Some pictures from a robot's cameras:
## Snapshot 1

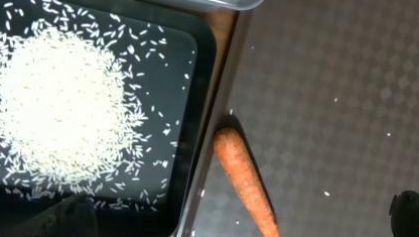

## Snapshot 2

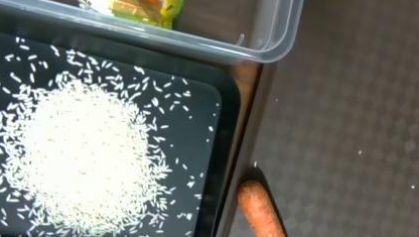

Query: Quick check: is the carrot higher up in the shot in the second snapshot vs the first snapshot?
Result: No.
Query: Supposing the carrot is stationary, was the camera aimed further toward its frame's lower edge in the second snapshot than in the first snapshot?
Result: No.
